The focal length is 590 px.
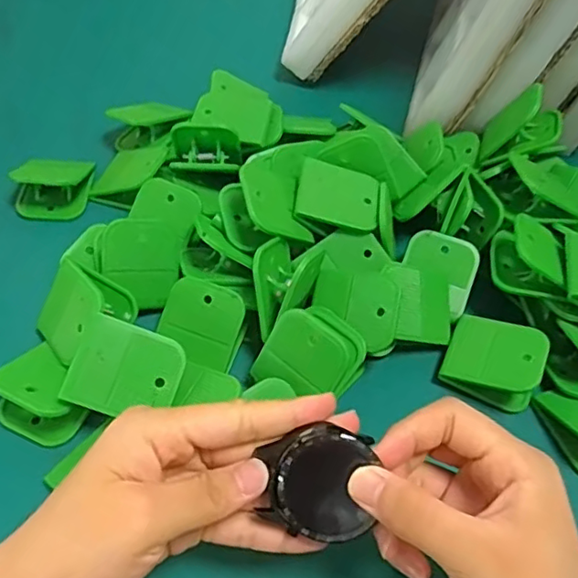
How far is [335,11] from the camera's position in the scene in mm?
481

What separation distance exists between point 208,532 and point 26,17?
53.0cm

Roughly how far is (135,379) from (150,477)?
0.092m

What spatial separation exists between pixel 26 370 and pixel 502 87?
0.375 m

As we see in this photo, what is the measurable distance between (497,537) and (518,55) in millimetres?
339

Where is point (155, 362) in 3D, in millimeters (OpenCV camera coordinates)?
(-70, 39, 313)

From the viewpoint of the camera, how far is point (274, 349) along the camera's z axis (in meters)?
0.330

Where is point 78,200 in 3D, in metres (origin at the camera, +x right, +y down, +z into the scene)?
(-0.152, -0.064, 0.428)

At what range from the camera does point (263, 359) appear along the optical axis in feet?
1.097

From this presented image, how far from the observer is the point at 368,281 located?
13.95 inches

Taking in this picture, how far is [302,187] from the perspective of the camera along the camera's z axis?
1.235 feet

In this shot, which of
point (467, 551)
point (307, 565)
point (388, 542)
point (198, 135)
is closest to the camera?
point (467, 551)

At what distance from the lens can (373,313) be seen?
0.347 meters

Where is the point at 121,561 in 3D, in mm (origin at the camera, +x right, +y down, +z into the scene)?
(-58, 94, 204)

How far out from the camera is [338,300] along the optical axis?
358 millimetres

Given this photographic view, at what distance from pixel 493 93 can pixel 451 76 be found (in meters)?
0.037

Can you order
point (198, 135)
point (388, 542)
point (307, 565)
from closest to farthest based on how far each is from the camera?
point (388, 542)
point (307, 565)
point (198, 135)

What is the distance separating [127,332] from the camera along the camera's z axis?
31.2cm

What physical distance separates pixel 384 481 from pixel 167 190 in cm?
24.7

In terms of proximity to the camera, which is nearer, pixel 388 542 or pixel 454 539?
pixel 454 539

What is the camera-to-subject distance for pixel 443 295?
1.250ft

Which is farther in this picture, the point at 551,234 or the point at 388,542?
the point at 551,234
